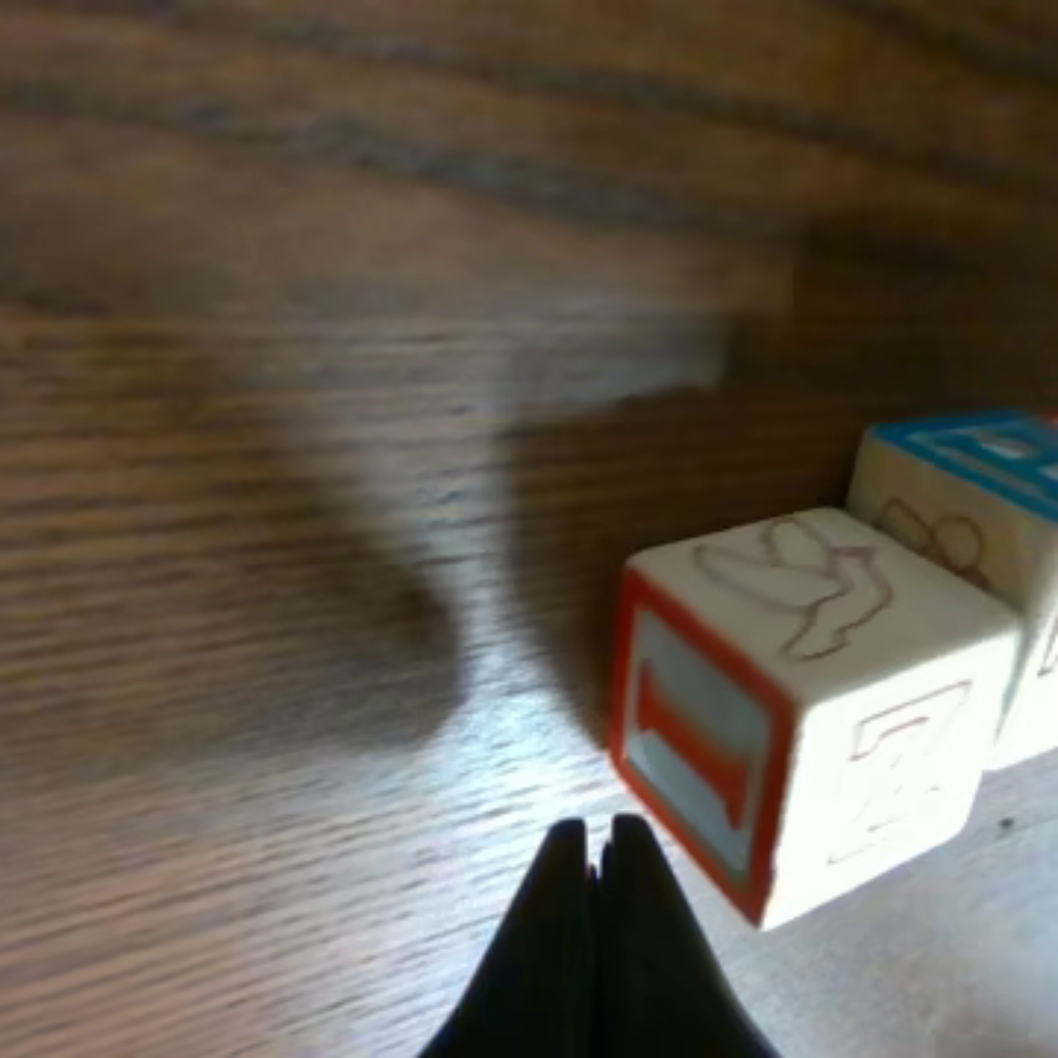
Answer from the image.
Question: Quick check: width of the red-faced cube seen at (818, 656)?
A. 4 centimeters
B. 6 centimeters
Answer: A.

